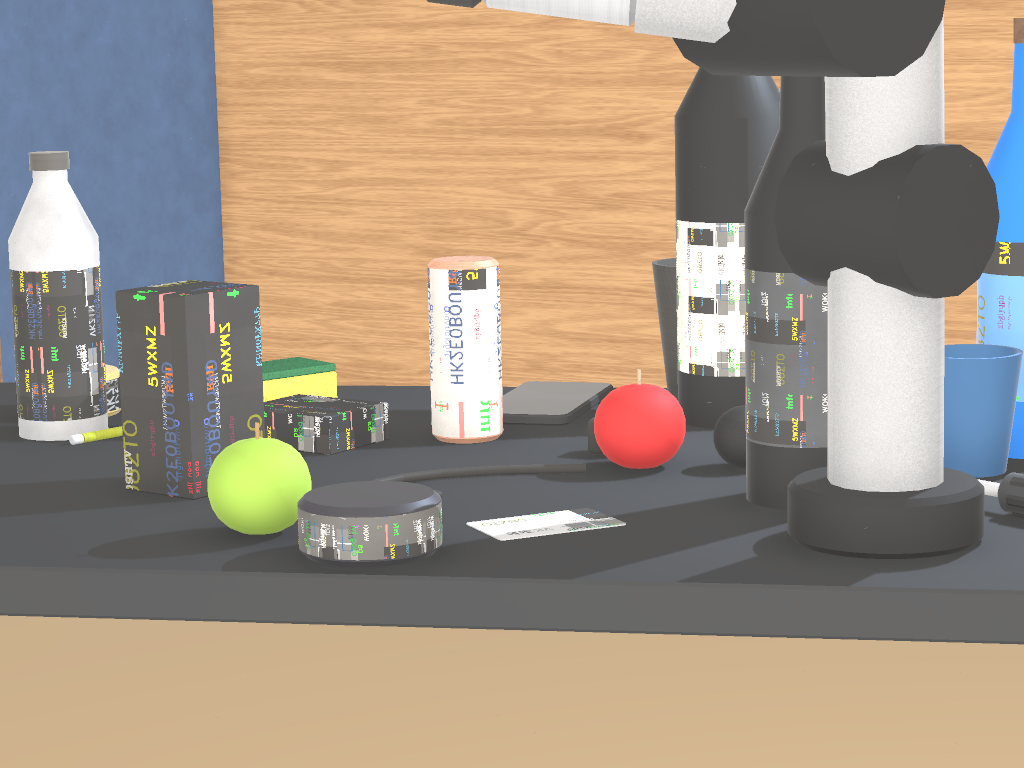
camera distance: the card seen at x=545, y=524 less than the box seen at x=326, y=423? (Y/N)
Y
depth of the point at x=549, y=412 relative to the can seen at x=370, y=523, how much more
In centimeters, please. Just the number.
46
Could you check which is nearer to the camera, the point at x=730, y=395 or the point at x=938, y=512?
point at x=938, y=512
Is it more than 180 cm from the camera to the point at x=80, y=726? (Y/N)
Y
